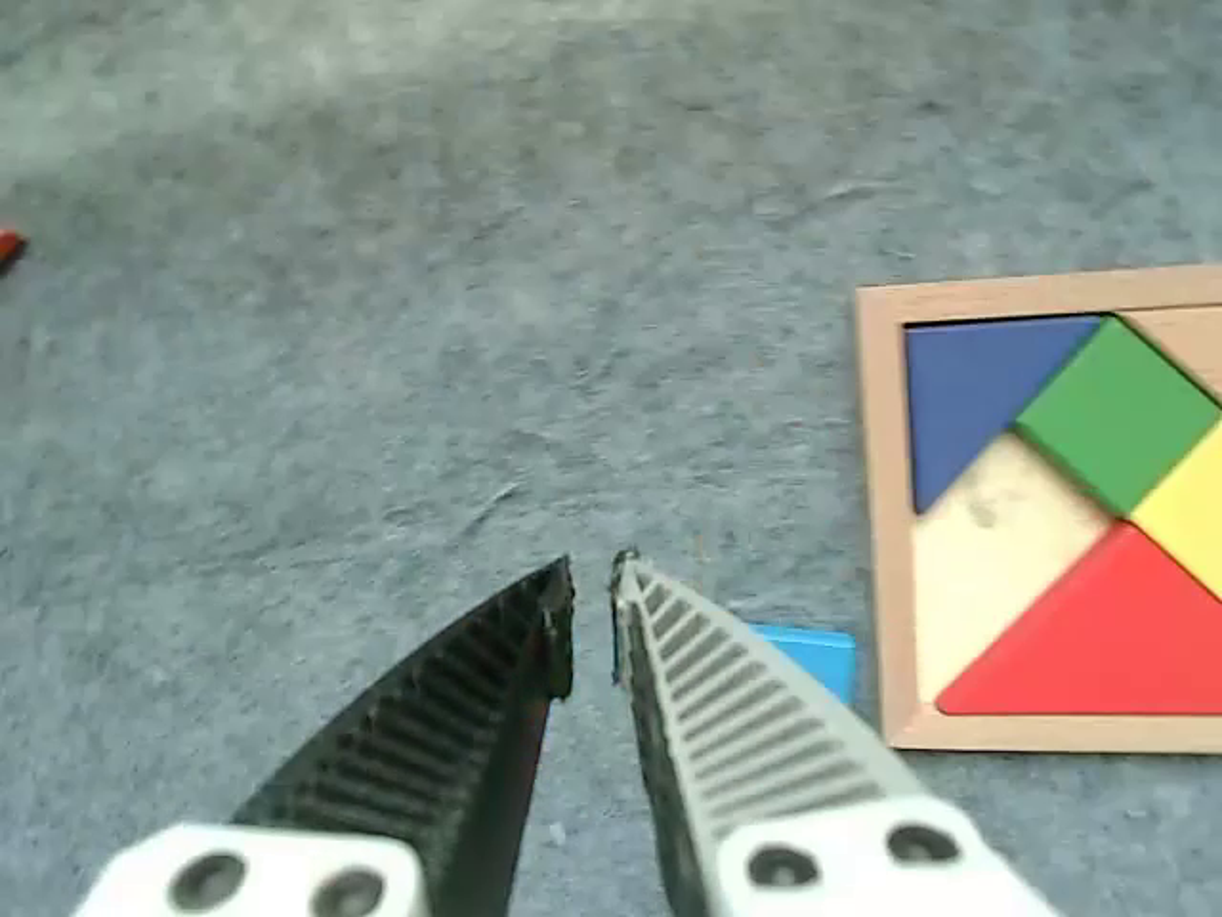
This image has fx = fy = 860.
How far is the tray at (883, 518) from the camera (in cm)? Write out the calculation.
Actual size ~ 12.2 cm
Opposite edges: (1038, 276), (1038, 751)
Apparent size = 751 - 276 = 475 px
Distance = focal length * actual size / apparent size = 860 * 12.2 / 475 = 22.1 cm
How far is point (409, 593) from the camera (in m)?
0.25
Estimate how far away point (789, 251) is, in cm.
22.7
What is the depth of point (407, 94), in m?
0.23
